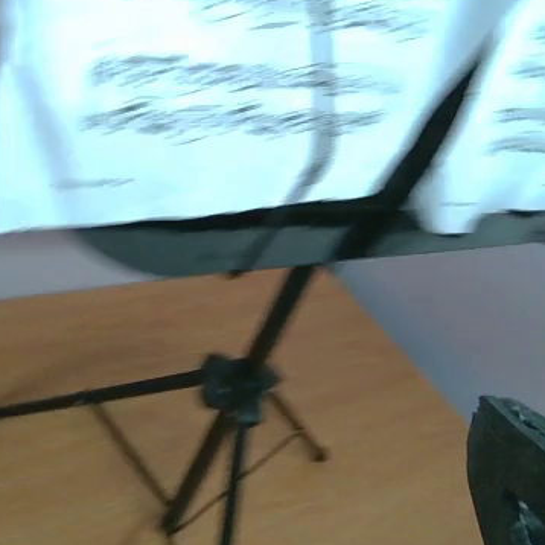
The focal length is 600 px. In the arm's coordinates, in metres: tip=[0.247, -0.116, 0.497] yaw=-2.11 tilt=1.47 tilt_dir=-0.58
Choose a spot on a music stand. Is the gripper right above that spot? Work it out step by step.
Music stand: pixel (320, 235)
Where the gripper would land: below the picture
Gap right in the picture ≈ 0.078 m
Gap up in the picture ≈ 0.184 m
Picture right, in the arm's axes = (cos(yaw), sin(yaw)) = (cos(-2.11), sin(-2.11)) = (-0.513, -0.858)
Picture up, in the arm's axes = (-sin(yaw), cos(yaw)) = (0.858, -0.513)
Move = gap right × picture right + gap up × picture up = 0.078 × (-0.513, -0.858) + 0.184 × (0.858, -0.513) = (0.118, -0.161) m
Target = tip + move = (0.247, -0.116) + (0.118, -0.161) = (0.365, -0.277) m
Distance to move = √(0.118² + (-0.161)²) = 0.200 m
Lined up (within 0.02 m)? 0.200 ≥ 0.02, so no
